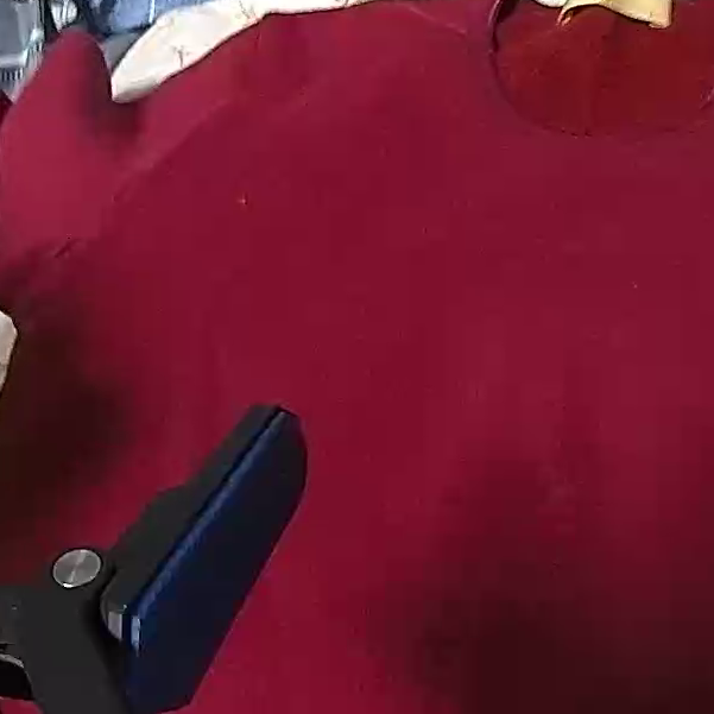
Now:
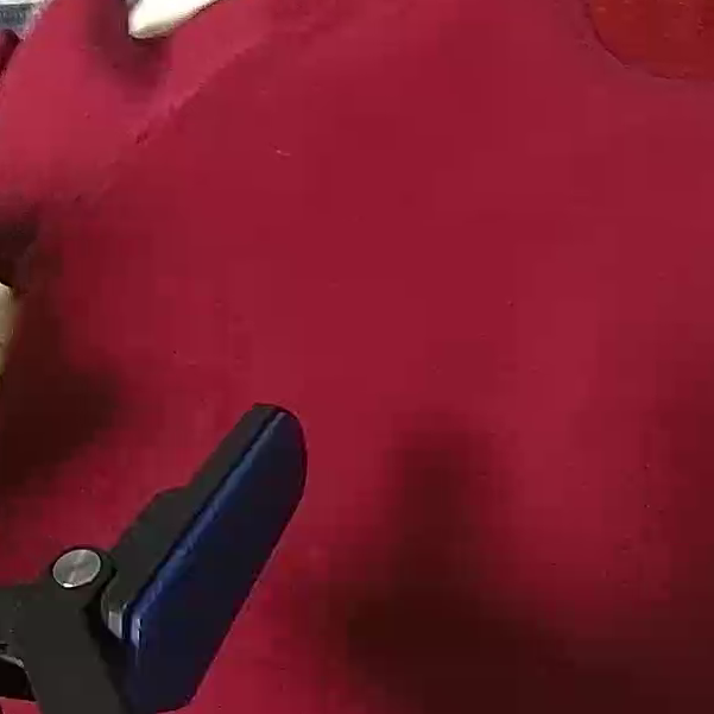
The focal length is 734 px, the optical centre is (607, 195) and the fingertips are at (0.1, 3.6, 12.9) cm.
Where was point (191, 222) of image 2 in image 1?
[170, 260]
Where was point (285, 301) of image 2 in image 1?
[251, 325]
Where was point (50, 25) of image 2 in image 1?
[37, 88]
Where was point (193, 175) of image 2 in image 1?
[171, 220]
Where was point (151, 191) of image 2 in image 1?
[137, 235]
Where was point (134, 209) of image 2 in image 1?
[122, 251]
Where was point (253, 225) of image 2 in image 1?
[223, 261]
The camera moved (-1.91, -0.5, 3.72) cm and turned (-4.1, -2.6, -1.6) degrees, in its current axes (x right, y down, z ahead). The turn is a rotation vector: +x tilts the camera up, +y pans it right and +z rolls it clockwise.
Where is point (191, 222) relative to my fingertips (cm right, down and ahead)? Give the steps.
Match in image 1: (170, 260)
Lens distortion: too large to triangulate
Depth by eye ≈ 17.5 cm
Right of the camera ≈ -11.2 cm
Down from the camera ≈ 0.7 cm
From the fingertips = (right, down, depth) - fingertips = (-11.2, 0.7, 17.5) - (0.1, 3.6, 12.9) = (-11.3, -2.9, 4.6) cm
Would the fingertips close on that exact spot? no
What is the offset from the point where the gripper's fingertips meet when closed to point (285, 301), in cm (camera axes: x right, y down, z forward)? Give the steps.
Match in image 1: (251, 325)
Lens distortion: too large to triangulate
Depth by eye ≈ 16.3 cm
Right of the camera ≈ -7.7 cm
Down from the camera ≈ 2.5 cm
From the fingertips = (right, down, depth) - fingertips = (-7.7, 2.5, 16.3) - (0.1, 3.6, 12.9) = (-7.8, -1.1, 3.4) cm
Would the fingertips close on that exact spot? no
